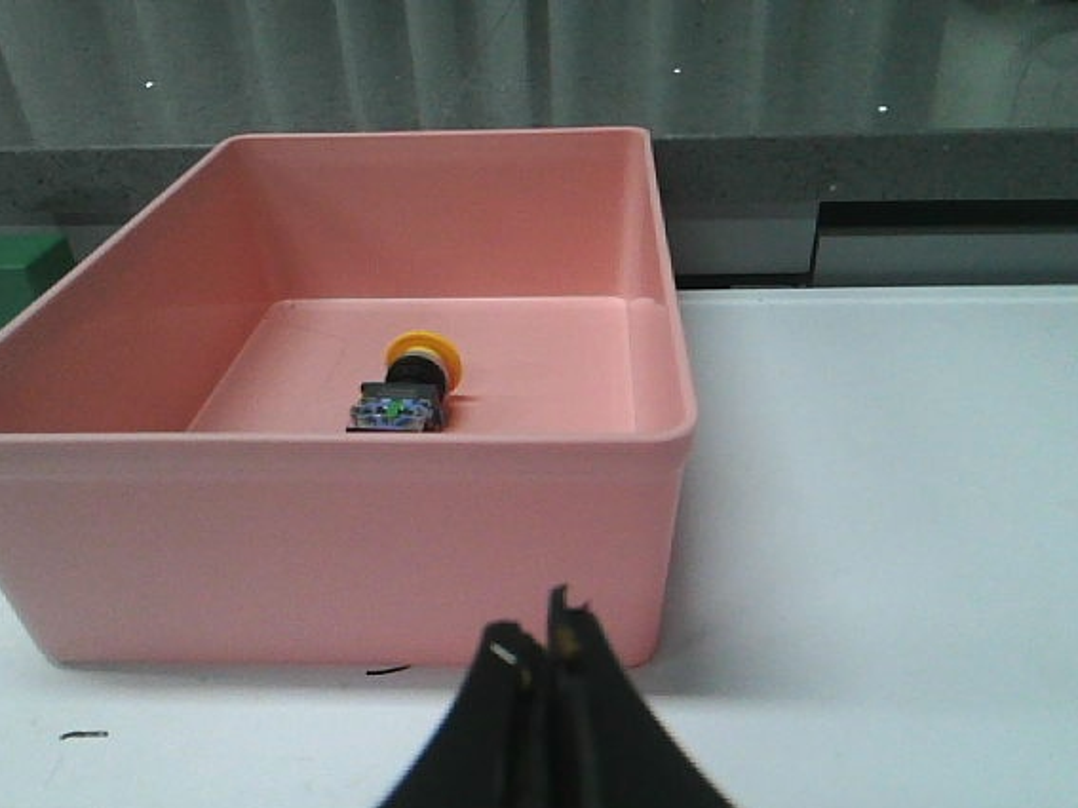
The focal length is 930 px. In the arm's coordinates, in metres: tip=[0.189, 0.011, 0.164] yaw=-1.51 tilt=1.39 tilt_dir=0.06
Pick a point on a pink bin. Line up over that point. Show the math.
Pink bin: pixel (303, 514)
Spot straight below the gripper: below the picture
Gap right in the picture ≈ -0.075 m
Gap up in the picture ≈ 0.147 m
Picture right, in the arm's axes = (cos(yaw), sin(yaw)) = (cos(-1.51), sin(-1.51)) = (0.061, -0.998)
Picture up, in the arm's axes = (-sin(yaw), cos(yaw)) = (0.998, 0.061)
Move = gap right × picture right + gap up × picture up = -0.075 × (0.061, -0.998) + 0.147 × (0.998, 0.061) = (0.142, 0.084) m
Target = tip + move = (0.189, 0.011) + (0.142, 0.084) = (0.331, 0.095) m
Length of the move = √(0.142² + 0.084²) = 0.165 m
Lined up before moving (within 0.02 m)? 0.165 ≥ 0.02, so no
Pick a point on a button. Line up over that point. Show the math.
Button: pixel (405, 386)
Spot straight below the gripper: below the picture
Gap right in the picture ≈ -0.064 m
Gap up in the picture ≈ 0.290 m
Picture right, in the arm's axes = (cos(yaw), sin(yaw)) = (cos(-1.51), sin(-1.51)) = (0.061, -0.998)
Picture up, in the arm's axes = (-sin(yaw), cos(yaw)) = (0.998, 0.061)
Move = gap right × picture right + gap up × picture up = -0.064 × (0.061, -0.998) + 0.290 × (0.998, 0.061) = (0.286, 0.082) m
Target = tip + move = (0.189, 0.011) + (0.286, 0.082) = (0.475, 0.093) m
Length of the move = √(0.286² + 0.082²) = 0.298 m
Lined up before moving (within 0.02 m)? 0.298 ≥ 0.02, so no
